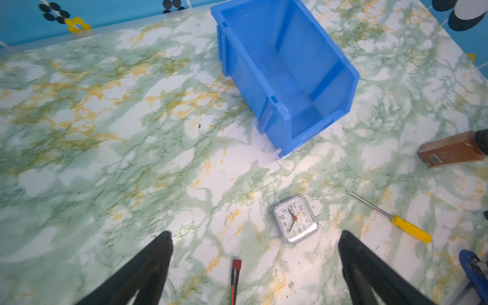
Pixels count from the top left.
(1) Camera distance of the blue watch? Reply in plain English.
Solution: I can't tell, because I don't see any blue watch.
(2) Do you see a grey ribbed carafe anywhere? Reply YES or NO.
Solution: NO
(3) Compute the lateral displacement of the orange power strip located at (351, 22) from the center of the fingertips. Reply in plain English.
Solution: I'd need a view that shows the orange power strip, and this one doesn't.
